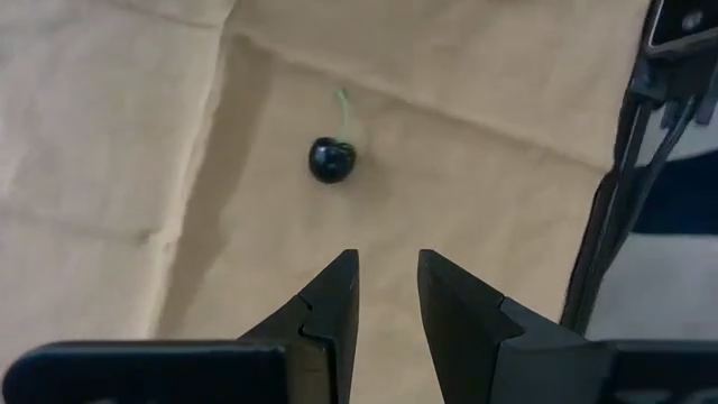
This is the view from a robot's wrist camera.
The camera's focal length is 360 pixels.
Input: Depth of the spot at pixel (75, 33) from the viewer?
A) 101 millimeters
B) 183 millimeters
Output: B
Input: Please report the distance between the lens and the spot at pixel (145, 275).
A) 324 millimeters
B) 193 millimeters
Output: B
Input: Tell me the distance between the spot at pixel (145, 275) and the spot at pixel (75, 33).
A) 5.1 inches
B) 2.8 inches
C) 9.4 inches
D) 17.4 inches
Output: A
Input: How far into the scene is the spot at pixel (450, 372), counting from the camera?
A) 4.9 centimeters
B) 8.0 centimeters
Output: B
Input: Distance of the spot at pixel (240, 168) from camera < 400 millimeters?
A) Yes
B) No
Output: A
